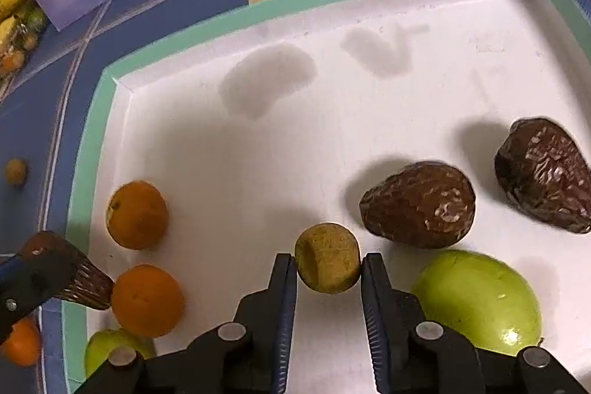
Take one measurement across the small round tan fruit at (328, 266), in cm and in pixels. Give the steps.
Physical span ~ 2.4 cm
Endpoints: (321, 223), (334, 294)
Span in the image = sqrt((334 - 321)**2 + (294 - 223)**2) = 72 px
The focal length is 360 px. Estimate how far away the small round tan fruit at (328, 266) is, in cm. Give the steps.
Depth = focal length * physical span / span in the image = 360 * 2.4 / 72 = 12.0 cm
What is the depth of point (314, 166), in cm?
17.0
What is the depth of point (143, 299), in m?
0.14
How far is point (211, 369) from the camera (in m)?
0.06
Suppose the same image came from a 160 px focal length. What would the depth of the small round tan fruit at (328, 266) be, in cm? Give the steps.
Depth = focal length * physical span / span in the image = 160 * 2.4 / 72 = 5.3 cm
